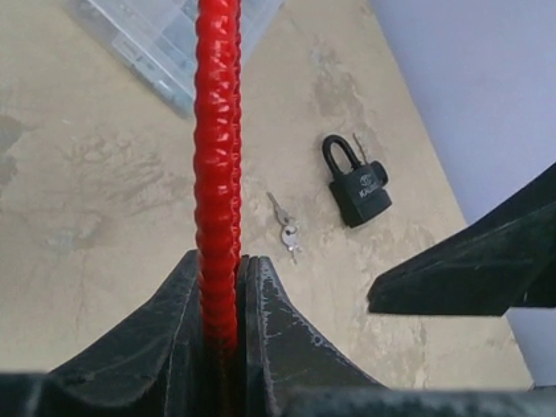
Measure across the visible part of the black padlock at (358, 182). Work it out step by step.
Actual size ~ 8.8 cm
Endpoints: (338, 135), (373, 216)
Size in pixels = sqrt((373 - 338)**2 + (216 - 135)**2) = 88 px
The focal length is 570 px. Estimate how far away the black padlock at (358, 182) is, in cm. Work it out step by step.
Distance = focal length * actual size / size in pixels = 570 * 8.8 / 88 = 57.0 cm
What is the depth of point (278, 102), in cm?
54.0
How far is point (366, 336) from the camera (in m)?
0.519
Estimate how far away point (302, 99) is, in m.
0.566
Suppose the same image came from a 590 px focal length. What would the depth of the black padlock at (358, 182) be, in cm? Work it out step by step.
Distance = focal length * actual size / size in pixels = 590 * 8.8 / 88 = 59.0 cm
